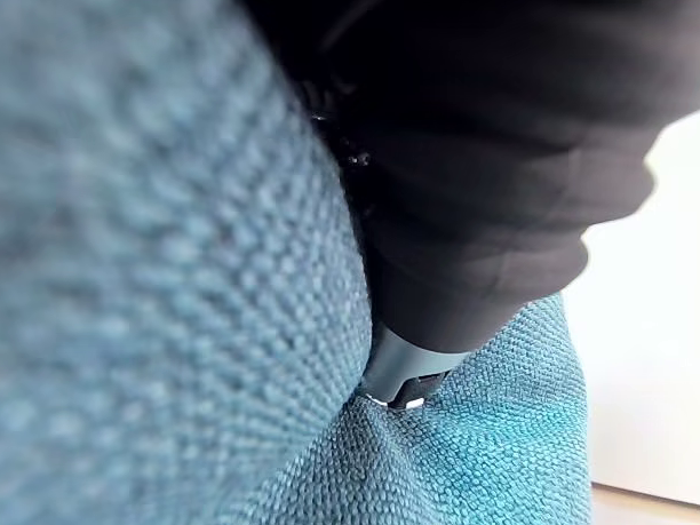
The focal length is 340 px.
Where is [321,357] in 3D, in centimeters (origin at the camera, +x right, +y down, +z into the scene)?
(-0.5, 1.9, 6.7)

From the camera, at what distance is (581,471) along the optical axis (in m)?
0.098

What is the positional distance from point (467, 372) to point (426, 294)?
51 millimetres

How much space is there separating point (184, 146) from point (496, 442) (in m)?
0.107

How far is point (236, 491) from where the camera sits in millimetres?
84

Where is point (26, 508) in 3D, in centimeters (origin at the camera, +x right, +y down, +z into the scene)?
(-4.4, 3.3, 4.6)

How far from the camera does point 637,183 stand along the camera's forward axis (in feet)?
0.205

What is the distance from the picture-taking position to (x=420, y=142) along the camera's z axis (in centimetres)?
6.5

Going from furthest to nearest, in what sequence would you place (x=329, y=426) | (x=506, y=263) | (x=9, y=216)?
1. (x=329, y=426)
2. (x=506, y=263)
3. (x=9, y=216)

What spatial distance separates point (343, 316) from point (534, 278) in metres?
0.043

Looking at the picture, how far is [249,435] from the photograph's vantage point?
0.078 m

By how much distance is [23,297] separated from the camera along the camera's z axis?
1.83 inches

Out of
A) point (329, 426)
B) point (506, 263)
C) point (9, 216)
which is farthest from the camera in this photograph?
point (329, 426)

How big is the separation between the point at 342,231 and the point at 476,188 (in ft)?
0.094

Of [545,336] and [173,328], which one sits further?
[545,336]

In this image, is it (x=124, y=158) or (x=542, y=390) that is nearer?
(x=124, y=158)

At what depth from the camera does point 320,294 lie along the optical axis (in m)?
0.077

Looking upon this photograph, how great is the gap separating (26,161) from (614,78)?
0.077 metres

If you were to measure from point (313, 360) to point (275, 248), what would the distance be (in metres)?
0.023

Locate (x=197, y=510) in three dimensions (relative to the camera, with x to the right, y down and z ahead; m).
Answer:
(-0.034, 0.055, 0.075)

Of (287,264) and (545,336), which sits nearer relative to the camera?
(287,264)

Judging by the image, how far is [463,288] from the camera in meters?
0.069

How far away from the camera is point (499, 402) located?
0.104 meters
